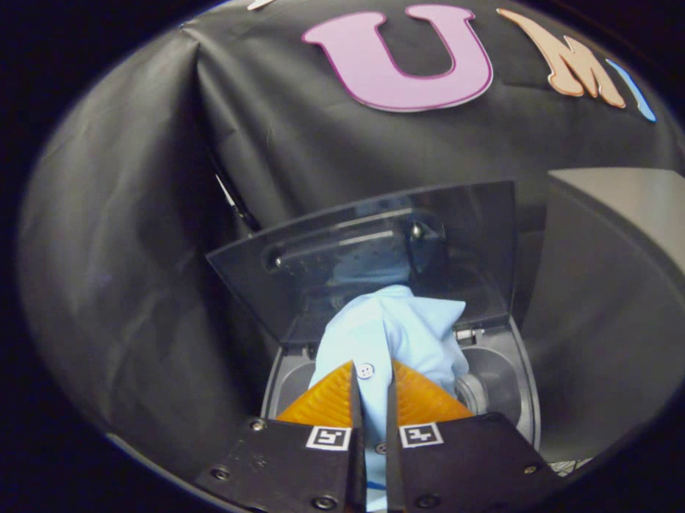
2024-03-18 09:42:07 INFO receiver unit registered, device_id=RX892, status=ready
Say the depth of the small square black-and-white marker at (328, 437).
Answer: 5.9 cm
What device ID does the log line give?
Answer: RX892
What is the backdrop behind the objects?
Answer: A wrinkled black sheet
Estimate the distance from the camera to pixel (472, 381).
Answer: 25.7 cm
I want to know how far pixel (508, 115) is from the camera.
Answer: 27.3 cm
Distance, pixel (203, 158) to the small square black-and-white marker at (328, 437)?
Answer: 48.8 cm
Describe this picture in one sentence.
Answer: A gripper with orange fingers holds a light blue buttoned garment over an open dark grey container with a see-through lid, in front of a black sheet with coloured letters on it.
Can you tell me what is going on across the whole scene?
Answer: A gripper with orange fingers and two black-and-white markers is holding light blue fabric with buttons. The fabric is at a dark grey container whose see-through lid is open. Behind it hangs a wrinkled black sheet with colourful letters, including a purple U.
